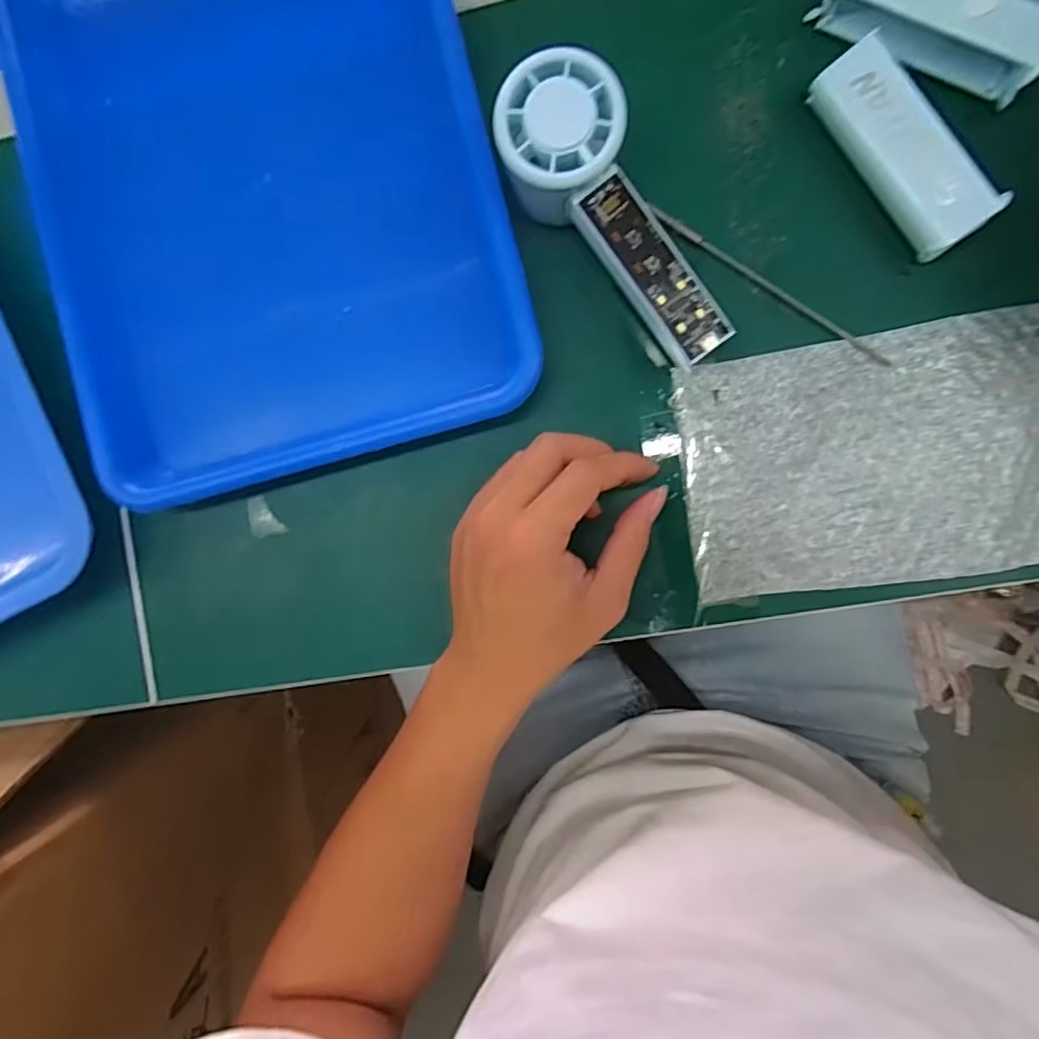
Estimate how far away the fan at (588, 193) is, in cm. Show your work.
Endpoints: (532, 53), (676, 367)
True size ≈ 16.9 cm
Size in pixels = √((676 - 532)² + (367 - 53)²) = 345 px
Focal length ≈ 640 px
Depth = focal length · true size / size in pixels = 640 · 16.9 / 345 = 31.4 cm
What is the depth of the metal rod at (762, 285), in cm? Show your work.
Endpoints: (650, 211), (891, 365)
True size ≈ 14.6 cm
Size in pixels = √((891 - 650)² + (365 - 211)²) = 286 px
Depth = focal length · true size / size in pixels = 640 · 14.6 / 286 = 32.7 cm
